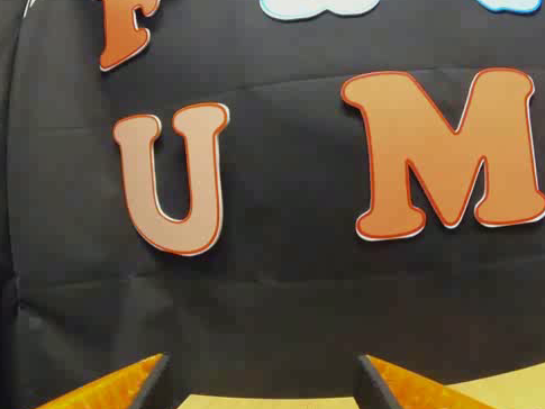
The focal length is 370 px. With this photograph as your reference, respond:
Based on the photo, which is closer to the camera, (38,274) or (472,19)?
(472,19)

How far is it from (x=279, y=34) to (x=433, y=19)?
0.27 metres

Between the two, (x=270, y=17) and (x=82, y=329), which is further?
(x=82, y=329)

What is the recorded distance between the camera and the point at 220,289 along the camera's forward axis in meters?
0.69

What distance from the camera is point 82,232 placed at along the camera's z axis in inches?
25.71

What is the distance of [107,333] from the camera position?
70.1 cm

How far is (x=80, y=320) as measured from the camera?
2.221ft

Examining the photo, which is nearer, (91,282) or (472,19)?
(472,19)

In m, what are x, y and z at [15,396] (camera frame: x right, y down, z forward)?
(-0.607, 0.518, 0.571)

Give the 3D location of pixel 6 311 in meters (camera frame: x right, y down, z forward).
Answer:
(-0.581, 0.267, 0.597)

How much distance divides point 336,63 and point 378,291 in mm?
451

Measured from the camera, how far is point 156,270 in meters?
0.71

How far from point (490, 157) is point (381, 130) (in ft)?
0.61

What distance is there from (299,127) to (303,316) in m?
0.39

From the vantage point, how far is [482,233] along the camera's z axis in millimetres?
526

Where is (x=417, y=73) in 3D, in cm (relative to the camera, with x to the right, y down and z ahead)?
(23.4, -23.8, 51.0)

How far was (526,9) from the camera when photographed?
0.42 metres

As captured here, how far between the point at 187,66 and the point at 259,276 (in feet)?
1.52

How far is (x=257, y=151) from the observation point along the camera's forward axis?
1.982 feet

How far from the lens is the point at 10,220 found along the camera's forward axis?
0.62 meters

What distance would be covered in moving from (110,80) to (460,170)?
27.34 inches
